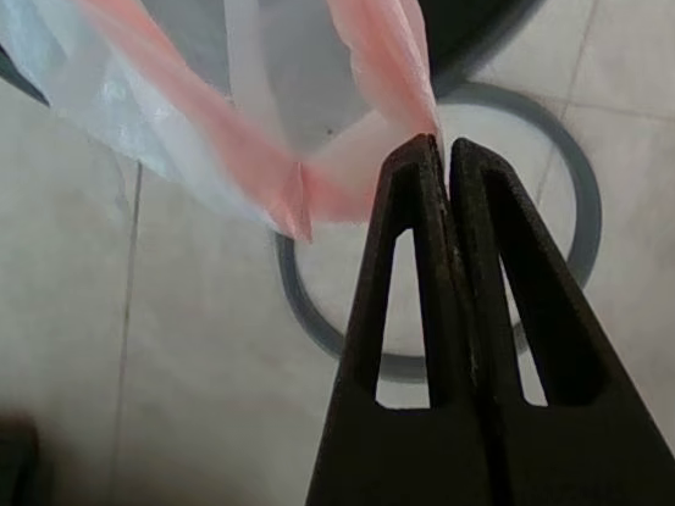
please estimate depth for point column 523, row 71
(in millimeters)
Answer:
565 mm
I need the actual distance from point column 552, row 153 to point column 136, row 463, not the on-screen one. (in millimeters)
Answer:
430 mm
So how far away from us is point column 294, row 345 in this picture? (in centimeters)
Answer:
65.5 cm
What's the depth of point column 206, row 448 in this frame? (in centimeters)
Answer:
69.2 cm
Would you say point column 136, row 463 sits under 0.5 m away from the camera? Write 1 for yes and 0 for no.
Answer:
0
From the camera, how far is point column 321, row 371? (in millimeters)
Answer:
670 mm
